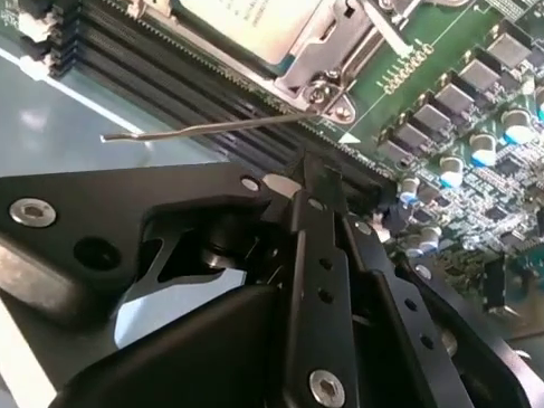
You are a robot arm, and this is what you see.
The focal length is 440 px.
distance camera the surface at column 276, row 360 roughly 6.8 cm
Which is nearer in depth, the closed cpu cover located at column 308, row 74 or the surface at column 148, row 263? the surface at column 148, row 263
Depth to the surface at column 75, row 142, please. roughly 18.0 cm
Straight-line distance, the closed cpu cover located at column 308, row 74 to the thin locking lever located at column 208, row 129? roughly 5.6 cm
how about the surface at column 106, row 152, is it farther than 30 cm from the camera nope
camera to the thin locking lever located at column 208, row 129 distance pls roughly 18.2 cm
